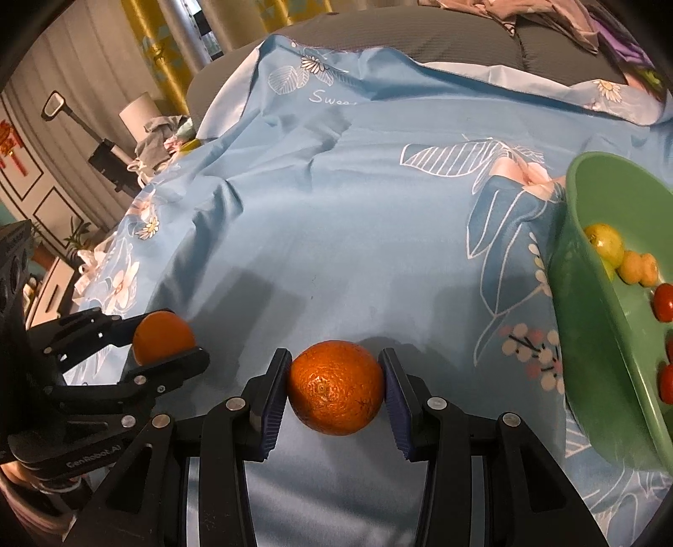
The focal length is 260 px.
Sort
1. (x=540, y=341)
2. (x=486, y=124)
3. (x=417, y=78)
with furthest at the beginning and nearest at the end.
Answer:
(x=417, y=78), (x=486, y=124), (x=540, y=341)

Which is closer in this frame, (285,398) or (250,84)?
(285,398)

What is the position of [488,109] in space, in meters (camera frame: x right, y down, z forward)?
(0.232, -0.270, 0.270)

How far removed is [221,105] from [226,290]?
0.49 metres

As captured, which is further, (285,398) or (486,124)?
(486,124)

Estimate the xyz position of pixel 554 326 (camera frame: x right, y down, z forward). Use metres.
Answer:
(0.103, 0.018, 0.088)

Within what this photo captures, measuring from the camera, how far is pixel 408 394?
0.08 metres

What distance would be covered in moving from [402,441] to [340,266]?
0.13 meters

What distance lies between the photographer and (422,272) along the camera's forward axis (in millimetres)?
163

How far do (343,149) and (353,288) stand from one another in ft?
0.46

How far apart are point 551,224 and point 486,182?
6.3 centimetres

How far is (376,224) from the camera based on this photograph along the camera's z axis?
0.647 feet

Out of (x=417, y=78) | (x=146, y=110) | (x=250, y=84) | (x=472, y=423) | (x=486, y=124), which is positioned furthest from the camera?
(x=146, y=110)

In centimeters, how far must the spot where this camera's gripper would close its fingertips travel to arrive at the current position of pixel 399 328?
4.3

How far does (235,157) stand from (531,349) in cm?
43.3

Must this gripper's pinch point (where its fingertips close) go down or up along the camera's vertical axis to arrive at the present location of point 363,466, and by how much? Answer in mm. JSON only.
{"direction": "down", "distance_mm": 53}

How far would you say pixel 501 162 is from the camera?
0.16 meters

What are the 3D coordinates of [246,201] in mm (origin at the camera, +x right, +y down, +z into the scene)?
(-97, -94, 261)

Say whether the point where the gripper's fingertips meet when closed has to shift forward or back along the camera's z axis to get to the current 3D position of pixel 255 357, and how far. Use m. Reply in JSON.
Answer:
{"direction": "forward", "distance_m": 0.034}

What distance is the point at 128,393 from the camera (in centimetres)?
8.7

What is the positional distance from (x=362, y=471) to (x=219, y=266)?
0.664 ft

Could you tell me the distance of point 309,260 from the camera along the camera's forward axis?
0.647ft

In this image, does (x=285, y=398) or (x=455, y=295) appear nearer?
(x=285, y=398)

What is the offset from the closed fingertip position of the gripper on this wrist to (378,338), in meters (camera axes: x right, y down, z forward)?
(0.024, -0.007, 0.019)

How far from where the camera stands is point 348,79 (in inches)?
13.63

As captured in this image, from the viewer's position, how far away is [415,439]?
0.218 ft

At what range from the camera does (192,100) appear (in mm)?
463
